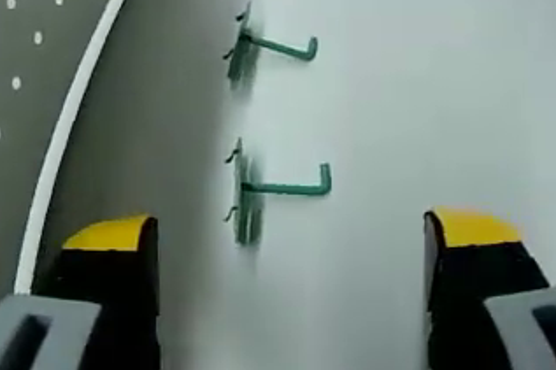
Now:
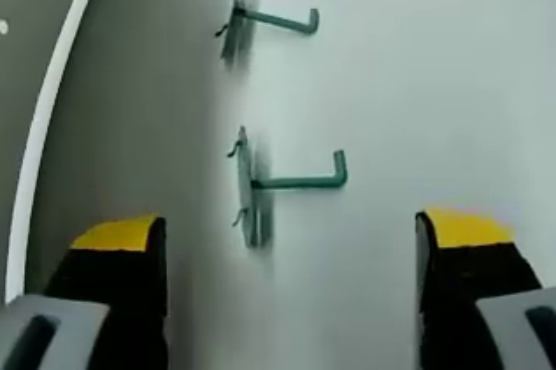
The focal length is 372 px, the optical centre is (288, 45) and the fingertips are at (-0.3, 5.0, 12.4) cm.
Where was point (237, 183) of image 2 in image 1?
[232, 187]
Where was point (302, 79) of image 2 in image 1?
[300, 100]
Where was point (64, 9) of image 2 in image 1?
[90, 28]
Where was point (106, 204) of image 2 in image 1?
[113, 206]
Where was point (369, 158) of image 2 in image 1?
[355, 171]
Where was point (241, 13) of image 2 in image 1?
[247, 39]
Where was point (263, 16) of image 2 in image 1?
[268, 43]
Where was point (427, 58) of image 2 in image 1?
[418, 84]
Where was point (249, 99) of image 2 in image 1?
[251, 116]
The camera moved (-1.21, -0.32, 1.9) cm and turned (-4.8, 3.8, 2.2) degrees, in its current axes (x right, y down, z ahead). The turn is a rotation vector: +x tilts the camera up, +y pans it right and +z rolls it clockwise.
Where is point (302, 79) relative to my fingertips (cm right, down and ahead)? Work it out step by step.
Same point in image 1: (300, 100)
Lens distortion: small
With the camera's turn undone = (300, 100) rotated by (4.8, -3.8, -2.2) degrees = (277, 68)
Shift in x = 277 - 302 = -25 px
Pixels from centre = 277 - 288 = -11 px
Depth = (focal length * move right - pixels from centre * move ahead) / shift = (372 * (-1.21) - (-11) * 1.9) / (-25) = (-450.12 - (-20.9)) / (-25) = -429.22 / (-25) = 17.2 cm
Right of the camera = (x - centre x) * depth / focal length = (302 - 288) * 17.2 / 372 = 0.6 cm
Down from the camera = (y - centre y) * depth / focal length = (79 - 45) * 17.2 / 372 = 1.6 cm
From the fingertips = (right, down, depth) - fingertips = (0.6, 1.6, 17.2) - (-0.3, 5.0, 12.4) = (0.9, -3.4, 4.8) cm
Between the fingers? no
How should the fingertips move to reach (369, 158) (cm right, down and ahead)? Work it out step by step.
Same point in image 1: (355, 171)
Lens distortion: small
With the camera's turn undone = (355, 171) rotated by (4.8, -3.8, -2.2) degrees = (333, 134)
Shift in x = 333 - 369 = -36 px
Pixels from centre = 333 - 288 = 45 px
Depth = (focal length * move right - pixels from centre * move ahead) / shift = (372 * (-1.21) - 45 * 1.9) / (-36) = (-450.12 - 85.5) / (-36) = -535.62 / (-36) = 14.9 cm
Right of the camera ~ 3.4 cm
Down from the camera ~ 4.8 cm
From the fingertips = (right, down, depth) - fingertips = (3.4, 4.8, 14.9) - (-0.3, 5.0, 12.4) = (3.7, -0.2, 2.5) cm
Between the fingers? no
